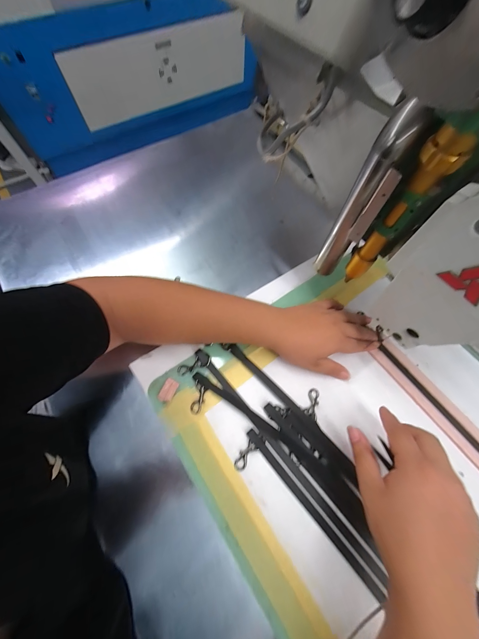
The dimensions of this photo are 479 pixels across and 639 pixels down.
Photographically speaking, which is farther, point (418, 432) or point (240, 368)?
point (240, 368)

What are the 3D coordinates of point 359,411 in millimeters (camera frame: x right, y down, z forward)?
(175, 134, 349)

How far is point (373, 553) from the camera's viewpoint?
11.03 inches

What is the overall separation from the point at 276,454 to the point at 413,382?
0.772 feet

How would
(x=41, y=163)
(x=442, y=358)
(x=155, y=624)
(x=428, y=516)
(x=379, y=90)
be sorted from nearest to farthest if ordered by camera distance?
1. (x=428, y=516)
2. (x=379, y=90)
3. (x=155, y=624)
4. (x=442, y=358)
5. (x=41, y=163)

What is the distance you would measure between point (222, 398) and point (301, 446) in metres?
0.12

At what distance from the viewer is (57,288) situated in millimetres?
277

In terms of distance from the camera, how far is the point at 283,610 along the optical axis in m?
0.26

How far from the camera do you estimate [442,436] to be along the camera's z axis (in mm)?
331

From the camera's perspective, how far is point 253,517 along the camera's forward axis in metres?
0.29

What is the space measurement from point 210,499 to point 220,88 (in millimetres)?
2100

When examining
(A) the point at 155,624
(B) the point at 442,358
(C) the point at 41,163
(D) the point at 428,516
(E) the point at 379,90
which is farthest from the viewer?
(C) the point at 41,163

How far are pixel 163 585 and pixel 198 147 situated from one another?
845mm

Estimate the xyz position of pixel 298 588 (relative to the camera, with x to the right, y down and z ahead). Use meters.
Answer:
(0.064, 0.293, 0.262)

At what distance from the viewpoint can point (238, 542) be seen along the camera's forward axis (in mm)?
283

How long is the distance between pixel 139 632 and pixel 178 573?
2.34 inches

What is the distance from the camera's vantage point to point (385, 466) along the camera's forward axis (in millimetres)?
248

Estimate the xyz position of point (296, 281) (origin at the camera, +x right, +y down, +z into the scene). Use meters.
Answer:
(0.102, -0.068, 0.431)

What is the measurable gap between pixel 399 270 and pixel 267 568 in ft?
1.17

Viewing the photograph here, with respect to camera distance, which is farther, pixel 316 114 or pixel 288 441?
pixel 288 441

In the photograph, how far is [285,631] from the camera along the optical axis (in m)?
0.25

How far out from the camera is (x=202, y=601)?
0.883ft

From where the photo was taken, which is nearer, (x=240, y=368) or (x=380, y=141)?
(x=380, y=141)
